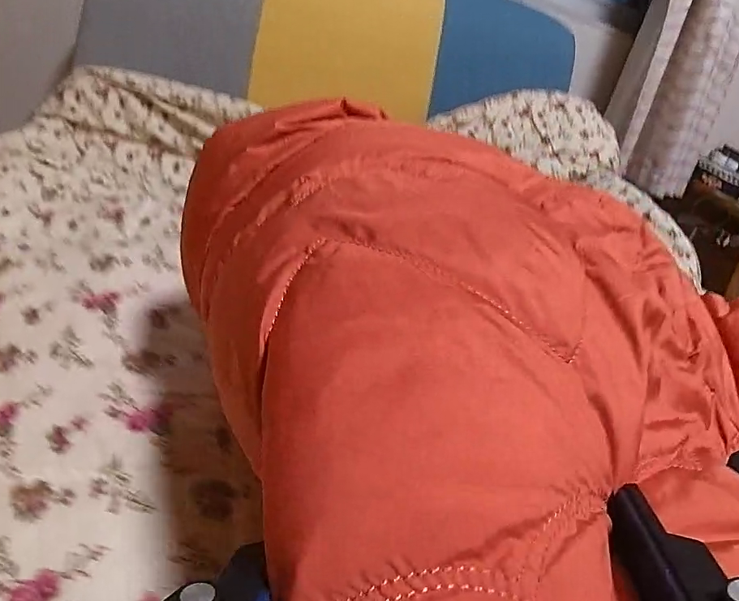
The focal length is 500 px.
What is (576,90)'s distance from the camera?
1.392 metres

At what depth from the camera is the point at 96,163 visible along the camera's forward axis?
2.481ft

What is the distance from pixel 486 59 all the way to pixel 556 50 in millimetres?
215

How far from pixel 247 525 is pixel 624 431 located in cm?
17.9

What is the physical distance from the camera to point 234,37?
86.9 centimetres

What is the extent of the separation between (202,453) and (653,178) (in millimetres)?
1490

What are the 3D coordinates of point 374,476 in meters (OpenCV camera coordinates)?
(0.000, 0.030, 0.083)

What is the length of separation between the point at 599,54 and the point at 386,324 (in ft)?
5.261

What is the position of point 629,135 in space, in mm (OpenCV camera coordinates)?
(729, -509, 1275)

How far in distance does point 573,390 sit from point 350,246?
0.065 metres

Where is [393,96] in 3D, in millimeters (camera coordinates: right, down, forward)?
(35, -427, 991)

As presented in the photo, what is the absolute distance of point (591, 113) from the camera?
108.0cm

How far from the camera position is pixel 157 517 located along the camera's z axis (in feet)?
0.685

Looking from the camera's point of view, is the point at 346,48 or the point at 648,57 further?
the point at 648,57

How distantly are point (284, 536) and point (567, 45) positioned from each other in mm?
1327

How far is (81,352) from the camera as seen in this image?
0.292m

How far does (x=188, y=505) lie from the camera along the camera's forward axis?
0.718ft

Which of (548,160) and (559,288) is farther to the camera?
(548,160)

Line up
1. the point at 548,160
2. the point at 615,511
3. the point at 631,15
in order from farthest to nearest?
the point at 631,15
the point at 548,160
the point at 615,511

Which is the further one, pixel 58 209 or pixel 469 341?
pixel 58 209

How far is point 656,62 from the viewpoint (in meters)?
1.165

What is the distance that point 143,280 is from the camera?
0.365m

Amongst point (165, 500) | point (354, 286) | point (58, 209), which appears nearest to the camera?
point (354, 286)
